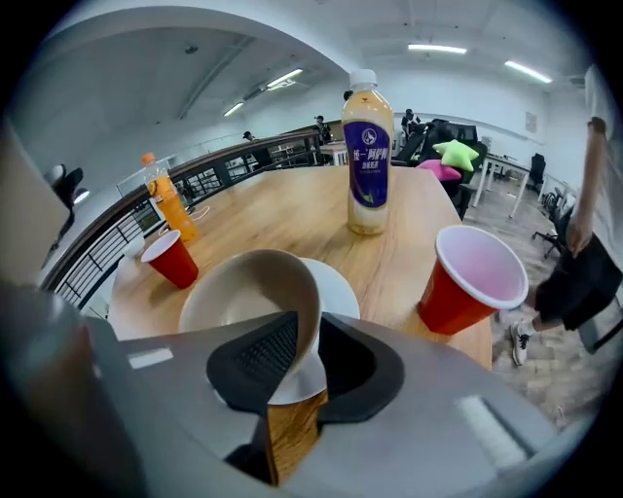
Give the pixel coordinates of a beige bowl. It may not be in the frame, in which case answer "n/a". -> 243,293
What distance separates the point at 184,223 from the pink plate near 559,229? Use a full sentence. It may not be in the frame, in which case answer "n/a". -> n/a
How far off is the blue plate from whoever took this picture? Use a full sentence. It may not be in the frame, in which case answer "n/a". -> n/a
